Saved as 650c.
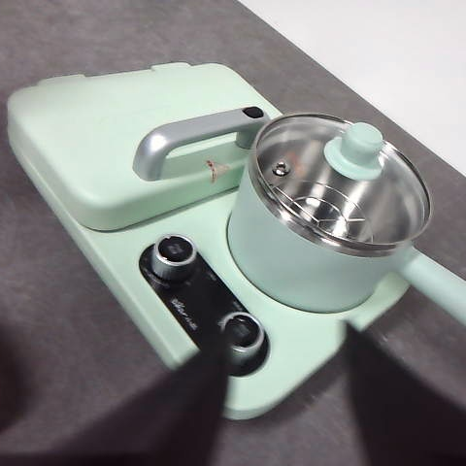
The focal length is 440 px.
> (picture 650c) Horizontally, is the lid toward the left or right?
right
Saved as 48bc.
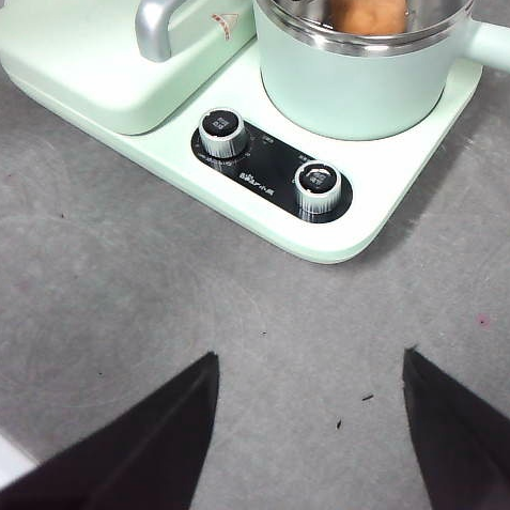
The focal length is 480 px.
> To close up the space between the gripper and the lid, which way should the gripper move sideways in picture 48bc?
left
